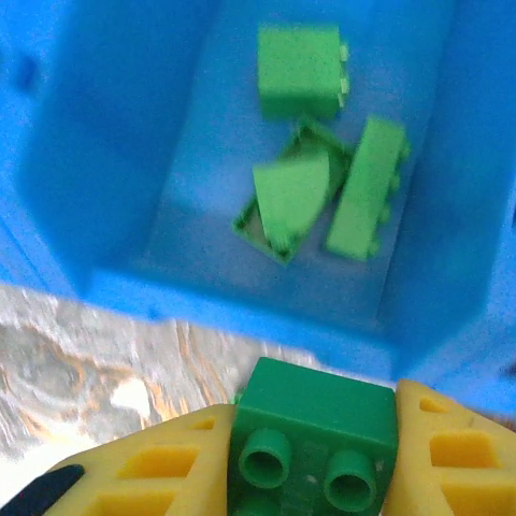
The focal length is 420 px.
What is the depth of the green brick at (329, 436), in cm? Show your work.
Real size ≈ 2.9 cm
Opposite edges: (231, 436), (397, 436)
Size in the image = 397 − 231 = 166 px
Distance from the camera = focal length × real size ÷ size in the image = 420 × 2.9 ÷ 166 = 7.3 cm
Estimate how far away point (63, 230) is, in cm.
14.0
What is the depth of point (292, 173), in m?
0.17
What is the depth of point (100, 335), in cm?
22.0
